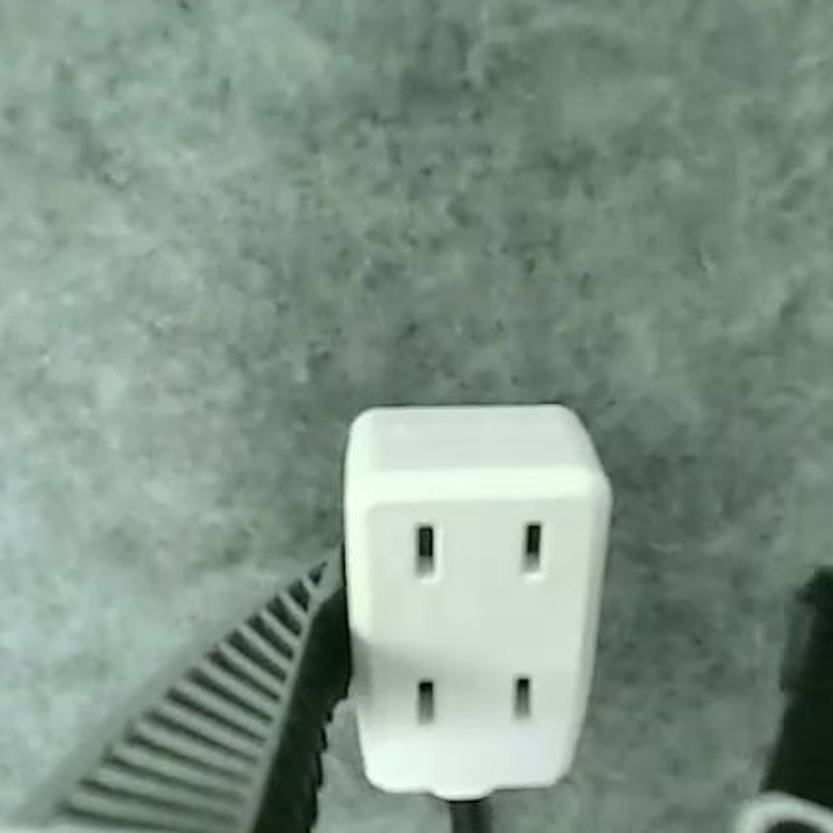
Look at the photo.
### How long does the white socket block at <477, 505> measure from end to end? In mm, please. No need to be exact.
46 millimeters

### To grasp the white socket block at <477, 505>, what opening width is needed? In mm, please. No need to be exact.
27 millimeters

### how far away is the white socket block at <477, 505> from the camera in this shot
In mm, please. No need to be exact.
87 millimeters

